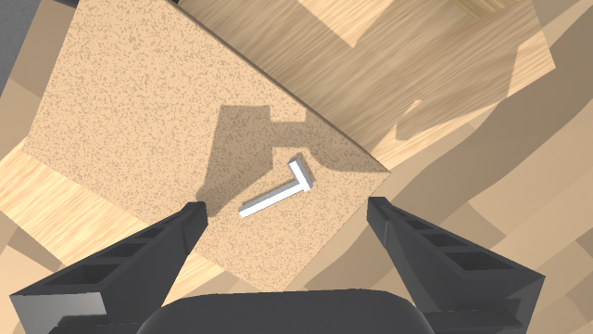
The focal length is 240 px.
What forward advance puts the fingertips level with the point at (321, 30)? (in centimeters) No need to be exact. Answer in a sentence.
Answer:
Depth-wise, along the approach, the point at (321, 30) lies in front of the fingers by 7 cm.
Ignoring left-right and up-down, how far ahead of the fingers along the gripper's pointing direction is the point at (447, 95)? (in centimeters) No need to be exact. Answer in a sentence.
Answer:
Looking down the gripper's axis, the fingertips are behind the point at (447, 95) by 7 cm.
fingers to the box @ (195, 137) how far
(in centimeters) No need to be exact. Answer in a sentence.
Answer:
The box @ (195, 137) is located 7 cm from the end effector's fingertips.
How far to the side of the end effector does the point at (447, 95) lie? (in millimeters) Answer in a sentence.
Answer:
To be in line with the point at (447, 95), the fingertips should slide 129 mm right.
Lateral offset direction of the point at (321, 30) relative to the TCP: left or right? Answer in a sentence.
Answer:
Horizontally, the point at (321, 30) is offset from the gripper to the right.
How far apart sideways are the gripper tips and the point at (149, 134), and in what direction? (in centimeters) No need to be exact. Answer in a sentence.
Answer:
The side-to-side move that centers the gripper on the point at (149, 134) is 8 cm left.
